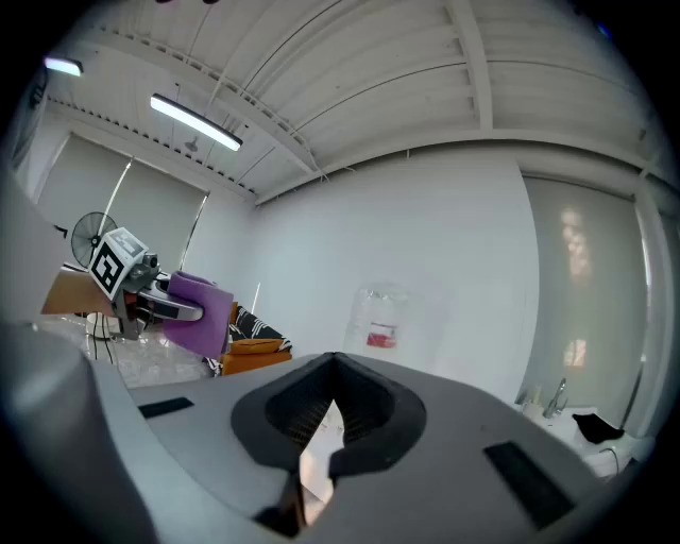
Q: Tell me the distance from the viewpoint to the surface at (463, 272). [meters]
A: Close to 0.85 metres.
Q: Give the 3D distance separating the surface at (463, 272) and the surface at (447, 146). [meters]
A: Around 1.21 metres.
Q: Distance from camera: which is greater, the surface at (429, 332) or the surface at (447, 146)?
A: The more distant is the surface at (447, 146).
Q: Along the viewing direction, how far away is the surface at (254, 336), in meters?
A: 1.81 metres from the camera.
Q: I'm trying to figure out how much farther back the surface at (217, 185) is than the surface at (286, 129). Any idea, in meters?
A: The surface at (217, 185) is 1.08 metres farther back.
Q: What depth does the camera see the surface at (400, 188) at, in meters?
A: 1.28 metres.
